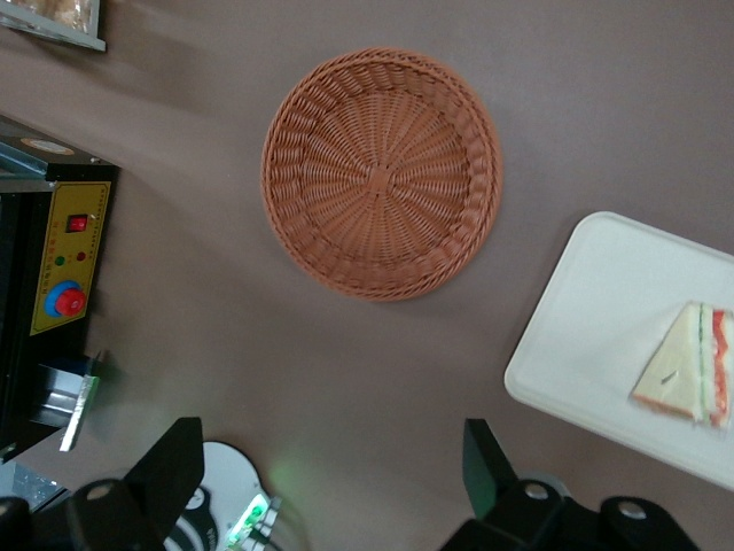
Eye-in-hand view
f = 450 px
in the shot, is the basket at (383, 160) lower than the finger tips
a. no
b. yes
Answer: a. no
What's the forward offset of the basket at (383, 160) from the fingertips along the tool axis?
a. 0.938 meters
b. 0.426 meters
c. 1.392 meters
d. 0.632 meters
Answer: b. 0.426 meters
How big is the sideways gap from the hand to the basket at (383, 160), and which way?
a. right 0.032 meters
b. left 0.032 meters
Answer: a. right 0.032 meters
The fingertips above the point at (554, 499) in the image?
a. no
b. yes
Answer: b. yes
